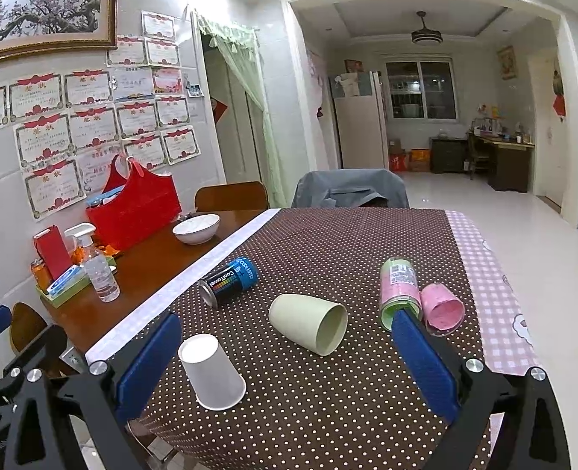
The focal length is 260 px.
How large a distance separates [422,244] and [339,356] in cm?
39.2

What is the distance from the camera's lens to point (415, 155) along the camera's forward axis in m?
3.990

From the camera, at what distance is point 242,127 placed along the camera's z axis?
7.970ft

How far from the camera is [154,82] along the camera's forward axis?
1166 millimetres

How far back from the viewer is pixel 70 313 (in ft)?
1.720

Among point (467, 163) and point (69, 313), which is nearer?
point (69, 313)

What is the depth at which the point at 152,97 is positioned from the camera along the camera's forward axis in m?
1.172

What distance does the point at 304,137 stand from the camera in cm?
240.2

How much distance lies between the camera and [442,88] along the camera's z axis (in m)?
3.406

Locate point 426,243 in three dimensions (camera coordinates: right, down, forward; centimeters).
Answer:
(34.3, 2.1, 60.0)

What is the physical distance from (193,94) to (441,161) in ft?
12.631

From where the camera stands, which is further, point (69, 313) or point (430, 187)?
point (430, 187)

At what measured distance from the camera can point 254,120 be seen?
2394 millimetres

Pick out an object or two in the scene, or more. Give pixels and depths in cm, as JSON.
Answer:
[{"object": "pink check cloth", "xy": [494, 282], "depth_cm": 40.9}]

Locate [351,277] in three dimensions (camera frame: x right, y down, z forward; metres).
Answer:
(0.129, 0.087, 0.530)

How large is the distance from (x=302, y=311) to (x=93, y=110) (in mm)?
1238

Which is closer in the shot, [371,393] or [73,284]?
[371,393]

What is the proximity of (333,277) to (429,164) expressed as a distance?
4302mm
